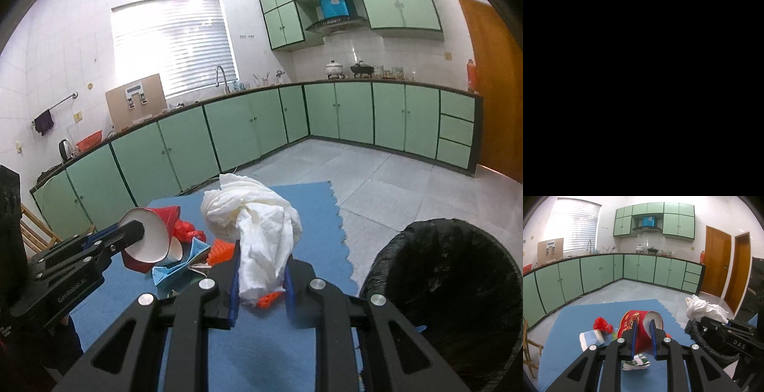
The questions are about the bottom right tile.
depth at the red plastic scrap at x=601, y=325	24.8 centimeters
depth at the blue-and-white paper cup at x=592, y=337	21.9 centimeters
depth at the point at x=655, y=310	44.2 centimeters
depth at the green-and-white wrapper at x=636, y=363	17.7 centimeters
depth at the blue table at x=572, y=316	32.9 centimeters
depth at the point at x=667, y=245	218.3 centimeters
